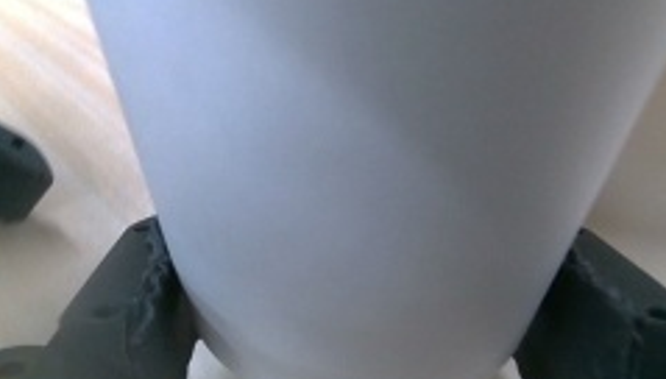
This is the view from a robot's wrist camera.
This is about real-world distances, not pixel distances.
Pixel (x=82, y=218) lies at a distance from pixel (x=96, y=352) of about 10.3 centimeters.
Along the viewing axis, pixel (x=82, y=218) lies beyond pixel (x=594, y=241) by 7.2 centimeters.
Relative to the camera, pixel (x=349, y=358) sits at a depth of 7.1 centimeters.
